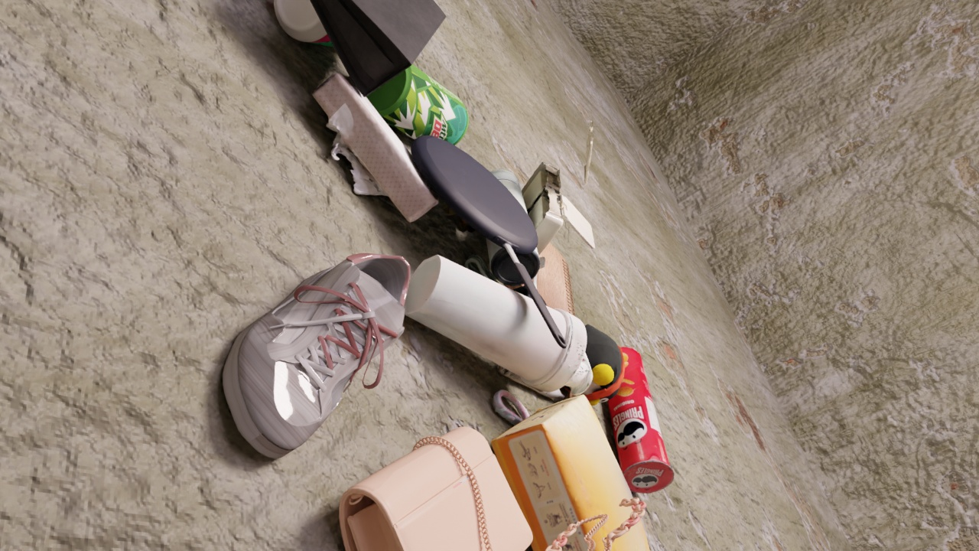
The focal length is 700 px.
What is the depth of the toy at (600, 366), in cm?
98.3
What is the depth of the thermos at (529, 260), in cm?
100.1
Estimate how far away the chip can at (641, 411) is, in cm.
105.7
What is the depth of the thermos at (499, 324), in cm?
77.3
